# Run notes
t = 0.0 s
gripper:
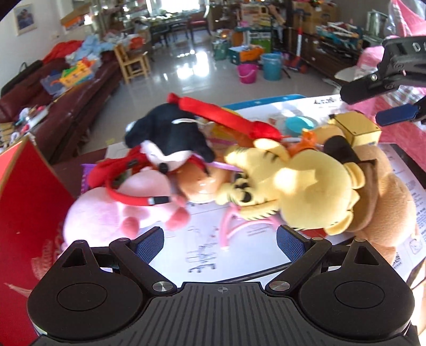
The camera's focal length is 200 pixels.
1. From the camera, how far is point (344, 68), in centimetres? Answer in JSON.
{"result_cm": 128.4}
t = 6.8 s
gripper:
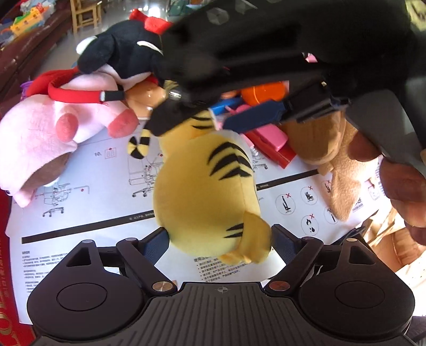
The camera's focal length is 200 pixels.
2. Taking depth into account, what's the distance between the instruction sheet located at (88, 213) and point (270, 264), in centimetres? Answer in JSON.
{"result_cm": 22.8}
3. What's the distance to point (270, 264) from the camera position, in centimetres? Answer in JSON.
{"result_cm": 21.6}
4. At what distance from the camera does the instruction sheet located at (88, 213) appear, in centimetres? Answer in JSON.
{"result_cm": 19.8}
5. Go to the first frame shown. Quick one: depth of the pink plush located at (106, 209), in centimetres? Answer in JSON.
{"result_cm": 22.9}
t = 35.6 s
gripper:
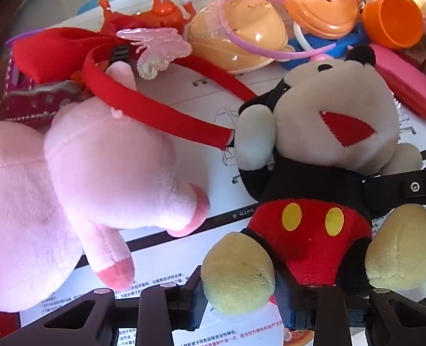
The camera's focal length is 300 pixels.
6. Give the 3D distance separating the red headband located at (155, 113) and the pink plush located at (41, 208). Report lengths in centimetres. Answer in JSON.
{"result_cm": 8.0}
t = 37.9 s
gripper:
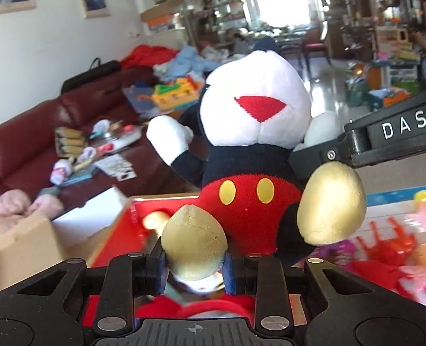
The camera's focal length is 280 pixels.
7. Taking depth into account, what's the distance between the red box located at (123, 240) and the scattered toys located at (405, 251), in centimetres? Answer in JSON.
{"result_cm": 51.1}
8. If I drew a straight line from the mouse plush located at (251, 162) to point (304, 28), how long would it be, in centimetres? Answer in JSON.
{"result_cm": 555.5}
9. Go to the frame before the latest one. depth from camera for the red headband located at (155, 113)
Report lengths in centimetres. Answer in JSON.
{"result_cm": 15.0}
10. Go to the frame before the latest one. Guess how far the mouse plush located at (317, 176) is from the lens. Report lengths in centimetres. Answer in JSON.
{"result_cm": 14.4}
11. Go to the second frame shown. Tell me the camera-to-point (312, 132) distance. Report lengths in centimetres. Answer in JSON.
{"result_cm": 25.5}
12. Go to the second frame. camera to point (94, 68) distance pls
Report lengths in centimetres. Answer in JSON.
{"result_cm": 15.2}
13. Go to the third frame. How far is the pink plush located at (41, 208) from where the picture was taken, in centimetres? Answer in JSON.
{"result_cm": 14.4}
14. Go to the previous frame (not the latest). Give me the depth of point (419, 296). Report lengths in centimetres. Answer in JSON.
{"result_cm": 17.1}
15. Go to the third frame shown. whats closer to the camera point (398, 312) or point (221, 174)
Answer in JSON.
{"result": "point (398, 312)"}
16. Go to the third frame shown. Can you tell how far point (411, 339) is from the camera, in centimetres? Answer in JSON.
{"result_cm": 5.4}
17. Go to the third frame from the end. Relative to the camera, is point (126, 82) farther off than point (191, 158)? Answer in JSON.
{"result": true}
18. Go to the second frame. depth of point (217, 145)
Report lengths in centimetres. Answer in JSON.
{"result_cm": 13.6}
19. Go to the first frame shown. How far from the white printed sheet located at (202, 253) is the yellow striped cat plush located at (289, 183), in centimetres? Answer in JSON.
{"result_cm": 16.8}
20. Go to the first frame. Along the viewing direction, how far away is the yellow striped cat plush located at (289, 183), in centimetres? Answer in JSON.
{"result_cm": 23.2}
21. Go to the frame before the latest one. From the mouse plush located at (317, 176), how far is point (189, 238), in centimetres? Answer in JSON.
{"result_cm": 11.0}
